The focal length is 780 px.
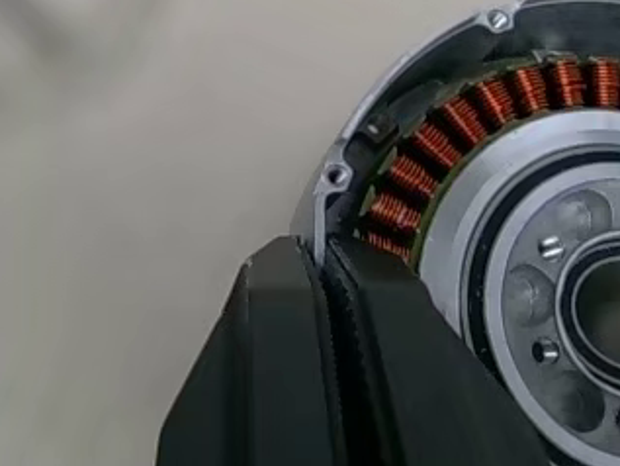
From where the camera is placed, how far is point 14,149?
116mm

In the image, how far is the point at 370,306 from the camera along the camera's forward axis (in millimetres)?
75

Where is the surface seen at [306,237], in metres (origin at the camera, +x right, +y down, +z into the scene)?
(-0.001, 0.001, 0.104)

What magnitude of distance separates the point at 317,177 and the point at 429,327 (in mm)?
38

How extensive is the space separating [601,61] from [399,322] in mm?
62

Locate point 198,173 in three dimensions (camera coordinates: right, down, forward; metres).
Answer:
(-0.018, -0.009, 0.122)

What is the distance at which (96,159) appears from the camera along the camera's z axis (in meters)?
0.119

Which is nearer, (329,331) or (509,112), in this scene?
(329,331)

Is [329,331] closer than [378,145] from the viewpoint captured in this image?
Yes

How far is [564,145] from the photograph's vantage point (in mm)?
108

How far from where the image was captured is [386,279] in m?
0.081

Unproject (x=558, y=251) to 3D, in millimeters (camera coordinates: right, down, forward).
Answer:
(32, 2, 105)

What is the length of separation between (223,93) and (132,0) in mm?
23

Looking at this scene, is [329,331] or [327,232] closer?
[329,331]

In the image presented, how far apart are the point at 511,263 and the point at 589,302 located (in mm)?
14

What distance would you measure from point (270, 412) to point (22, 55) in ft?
0.274

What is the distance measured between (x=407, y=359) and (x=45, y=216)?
0.067 m

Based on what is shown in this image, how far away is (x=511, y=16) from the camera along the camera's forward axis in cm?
11.4

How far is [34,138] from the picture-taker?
0.117 meters

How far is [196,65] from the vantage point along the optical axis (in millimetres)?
127

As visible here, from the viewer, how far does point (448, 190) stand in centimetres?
10.5
